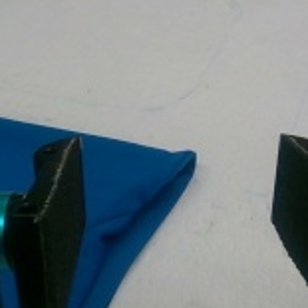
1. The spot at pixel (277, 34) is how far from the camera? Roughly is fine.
About 34 centimeters.
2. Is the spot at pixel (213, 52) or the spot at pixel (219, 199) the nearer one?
The spot at pixel (219, 199).
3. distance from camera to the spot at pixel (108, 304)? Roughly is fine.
About 19 centimeters.
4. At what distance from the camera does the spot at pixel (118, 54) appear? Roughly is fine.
About 36 centimeters.
